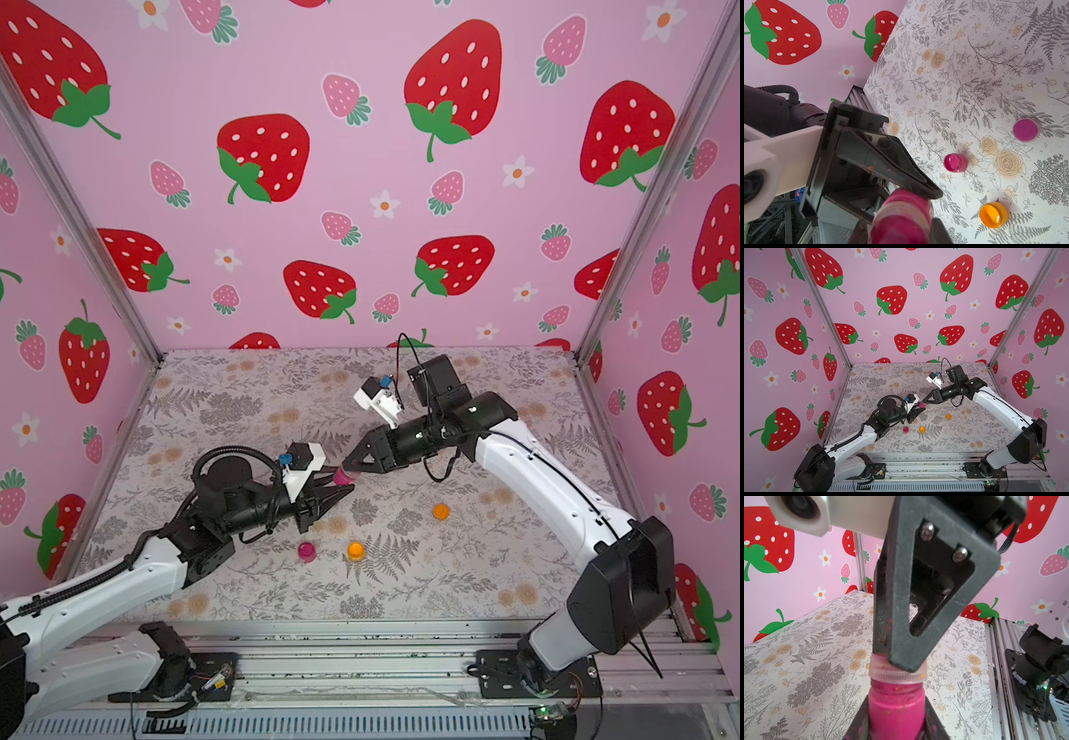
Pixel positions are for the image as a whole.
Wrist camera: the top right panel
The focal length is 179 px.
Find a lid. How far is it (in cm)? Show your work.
Position in the image: (1025, 130)
Edge pixels: (1025, 118), (1025, 141)
Span in pixels = 141 - 118 = 23 px
Physical span ≈ 3.2 cm
Distance = focal length * physical span / span in pixels = 179 * 3.2 / 23 = 24.9 cm
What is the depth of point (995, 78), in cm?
31.9
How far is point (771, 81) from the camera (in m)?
0.587
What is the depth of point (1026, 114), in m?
0.277
